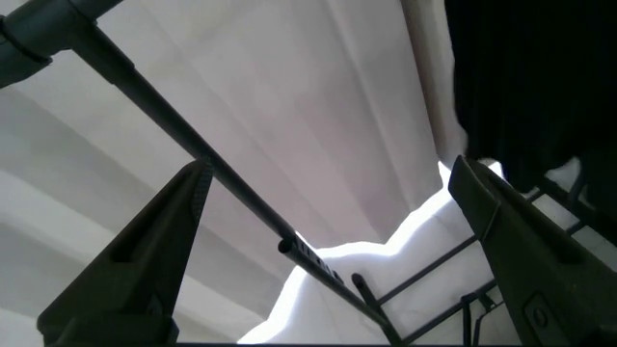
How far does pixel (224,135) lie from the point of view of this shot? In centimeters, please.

68.0

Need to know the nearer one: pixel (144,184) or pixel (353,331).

pixel (144,184)

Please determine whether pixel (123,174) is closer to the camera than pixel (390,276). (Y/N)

Y

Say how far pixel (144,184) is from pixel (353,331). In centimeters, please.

78.4

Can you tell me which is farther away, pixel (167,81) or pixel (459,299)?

pixel (459,299)

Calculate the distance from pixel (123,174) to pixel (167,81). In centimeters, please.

22.5

